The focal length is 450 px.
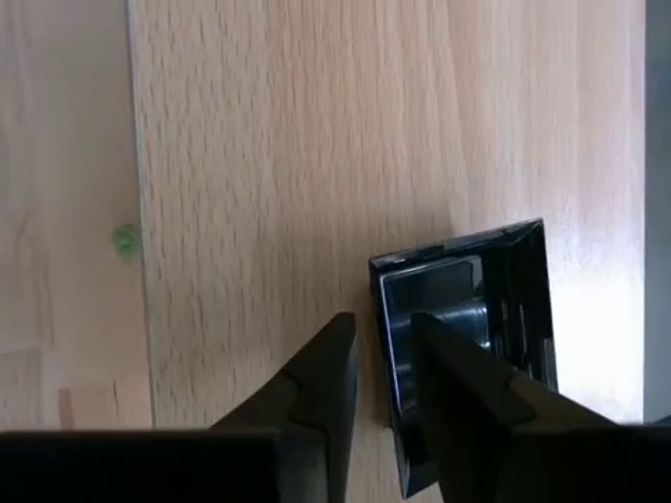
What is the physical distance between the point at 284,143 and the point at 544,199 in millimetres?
98

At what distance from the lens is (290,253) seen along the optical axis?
0.116 meters

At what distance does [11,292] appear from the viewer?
0.676ft

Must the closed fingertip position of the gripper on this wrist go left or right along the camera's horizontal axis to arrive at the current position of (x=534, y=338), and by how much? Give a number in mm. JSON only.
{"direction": "right", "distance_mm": 44}

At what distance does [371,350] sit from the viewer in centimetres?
12.7

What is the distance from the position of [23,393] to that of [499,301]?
21.4 centimetres

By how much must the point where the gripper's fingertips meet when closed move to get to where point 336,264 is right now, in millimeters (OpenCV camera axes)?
(-12, -15, 14)

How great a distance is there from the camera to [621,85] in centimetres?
17.4

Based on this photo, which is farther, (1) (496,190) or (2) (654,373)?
(2) (654,373)

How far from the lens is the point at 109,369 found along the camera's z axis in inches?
8.90

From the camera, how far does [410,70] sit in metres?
0.129

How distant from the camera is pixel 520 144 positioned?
15.2cm

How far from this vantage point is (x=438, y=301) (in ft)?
0.393

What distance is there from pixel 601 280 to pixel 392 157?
0.109 m

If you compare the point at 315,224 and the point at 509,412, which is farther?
the point at 315,224

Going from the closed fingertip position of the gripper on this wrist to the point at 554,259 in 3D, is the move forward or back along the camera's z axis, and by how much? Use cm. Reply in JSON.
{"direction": "forward", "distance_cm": 5.4}

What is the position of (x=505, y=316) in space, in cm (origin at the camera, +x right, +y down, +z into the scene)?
(4.8, 1.8, 12.6)

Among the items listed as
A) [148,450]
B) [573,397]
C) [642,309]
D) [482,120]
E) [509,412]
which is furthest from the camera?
[642,309]

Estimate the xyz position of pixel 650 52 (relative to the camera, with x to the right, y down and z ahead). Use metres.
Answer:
(1.411, -0.892, 1.980)

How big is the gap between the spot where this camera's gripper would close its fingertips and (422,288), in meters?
0.016

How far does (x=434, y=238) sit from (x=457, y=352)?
61 mm

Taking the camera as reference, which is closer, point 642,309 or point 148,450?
point 148,450

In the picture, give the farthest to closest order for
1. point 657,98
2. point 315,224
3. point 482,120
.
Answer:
point 657,98
point 482,120
point 315,224

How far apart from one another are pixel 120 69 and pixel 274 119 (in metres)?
0.154

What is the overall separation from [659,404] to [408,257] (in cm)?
258.0

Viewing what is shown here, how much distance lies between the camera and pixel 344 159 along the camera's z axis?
0.121m

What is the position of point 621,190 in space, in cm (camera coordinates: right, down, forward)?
(11.5, -2.4, 17.8)
